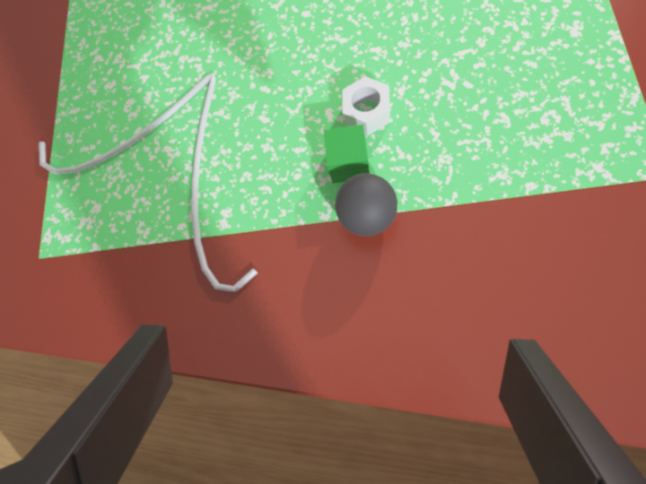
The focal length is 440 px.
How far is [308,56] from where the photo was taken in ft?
1.136

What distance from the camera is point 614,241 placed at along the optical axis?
0.272m

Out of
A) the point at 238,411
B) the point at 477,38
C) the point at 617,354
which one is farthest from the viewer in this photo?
the point at 238,411

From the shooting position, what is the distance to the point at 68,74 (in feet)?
1.244

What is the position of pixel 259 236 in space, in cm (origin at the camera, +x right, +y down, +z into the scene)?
(-4.4, -0.4, 30.9)

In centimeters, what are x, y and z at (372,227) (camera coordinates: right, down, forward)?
(3.0, -0.9, 26.9)

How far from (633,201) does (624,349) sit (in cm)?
9.2

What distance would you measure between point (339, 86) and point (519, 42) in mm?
133

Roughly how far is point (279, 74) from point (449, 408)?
0.266 meters

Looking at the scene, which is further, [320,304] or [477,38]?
[477,38]

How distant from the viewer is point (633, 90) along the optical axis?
0.297 m

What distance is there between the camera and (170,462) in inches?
36.72

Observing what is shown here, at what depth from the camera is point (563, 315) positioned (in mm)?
264

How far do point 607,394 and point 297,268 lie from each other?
19.6 centimetres

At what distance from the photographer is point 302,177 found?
317mm

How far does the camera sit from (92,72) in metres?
0.376

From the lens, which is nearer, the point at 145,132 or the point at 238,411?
the point at 145,132

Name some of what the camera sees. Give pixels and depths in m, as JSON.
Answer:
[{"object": "ball", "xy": [366, 204], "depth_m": 0.262}, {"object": "cube", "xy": [345, 152], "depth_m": 0.287}, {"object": "nut", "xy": [366, 94], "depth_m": 0.319}]
